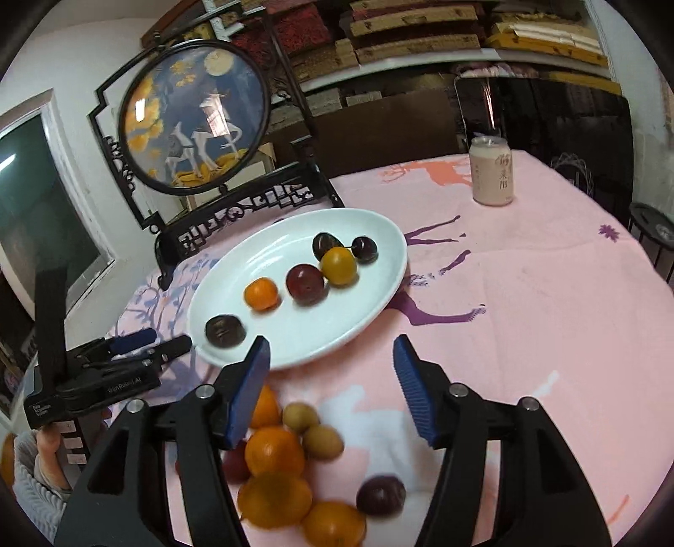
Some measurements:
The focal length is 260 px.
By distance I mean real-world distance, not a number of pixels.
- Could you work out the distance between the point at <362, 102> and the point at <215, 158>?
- ~79.3 cm
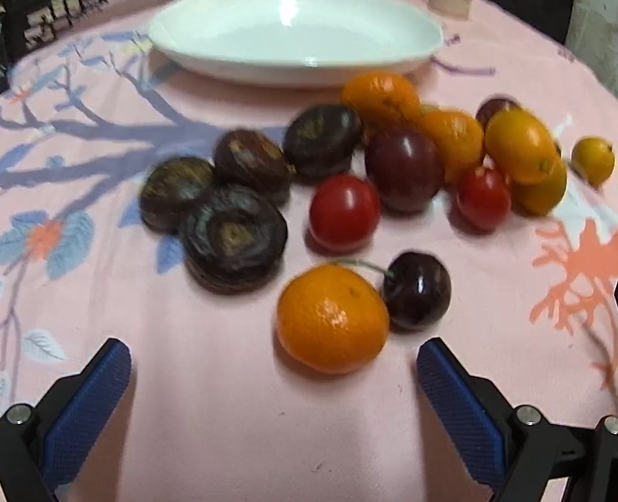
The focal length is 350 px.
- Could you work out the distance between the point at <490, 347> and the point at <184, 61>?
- ~23.7 cm
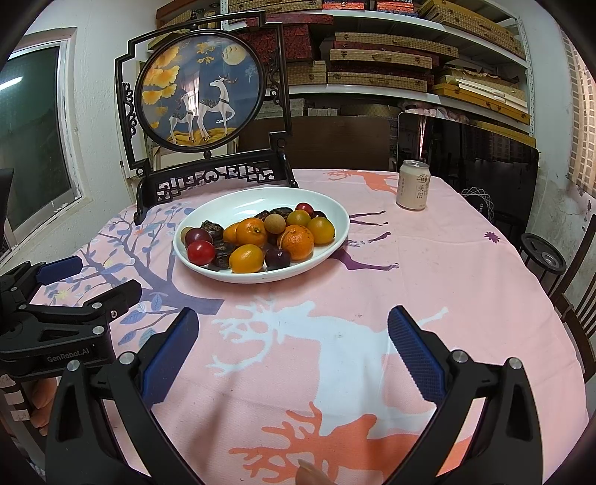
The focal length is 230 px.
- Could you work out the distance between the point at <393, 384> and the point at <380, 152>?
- ~113.7 cm
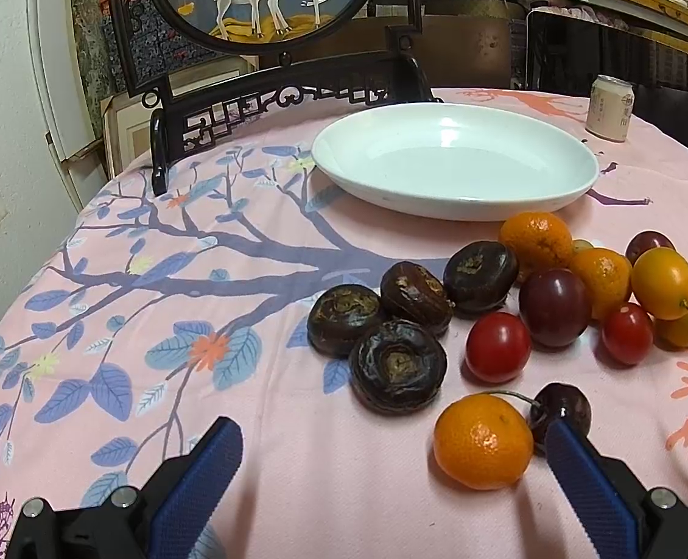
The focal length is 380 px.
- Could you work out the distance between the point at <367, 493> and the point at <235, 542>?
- ~5.8 cm
